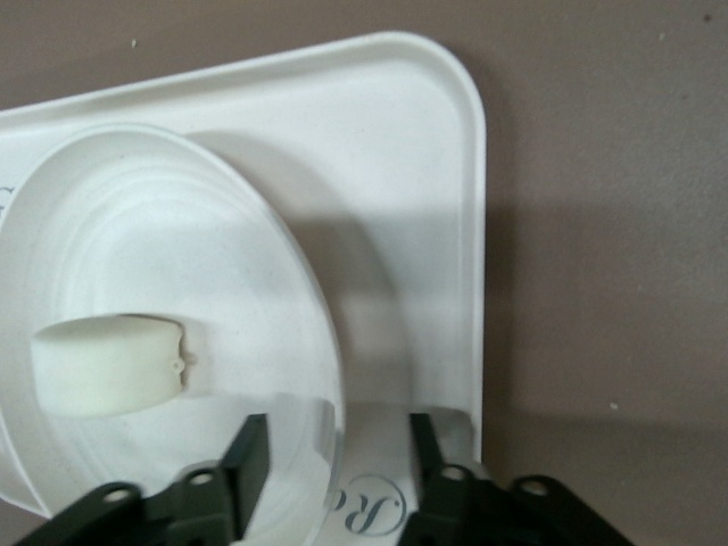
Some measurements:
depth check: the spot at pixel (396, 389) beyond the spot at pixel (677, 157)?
Yes
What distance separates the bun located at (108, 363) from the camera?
Approx. 17.1 centimetres
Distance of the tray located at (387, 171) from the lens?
Approx. 15.0 centimetres
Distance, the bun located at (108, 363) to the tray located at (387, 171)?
Approx. 13.0 centimetres
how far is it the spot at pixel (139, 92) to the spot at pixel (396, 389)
Approx. 16.2 centimetres
